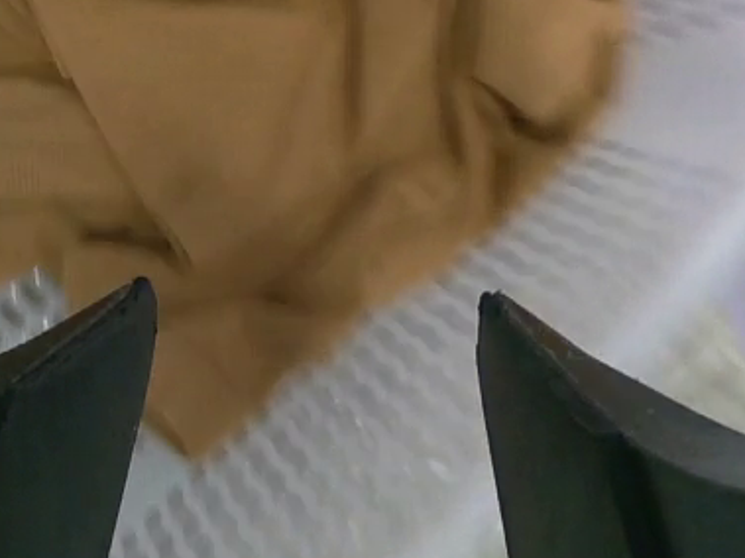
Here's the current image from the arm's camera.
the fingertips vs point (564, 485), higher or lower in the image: higher
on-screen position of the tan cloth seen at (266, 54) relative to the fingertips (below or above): above
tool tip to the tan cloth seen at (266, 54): 124 millimetres
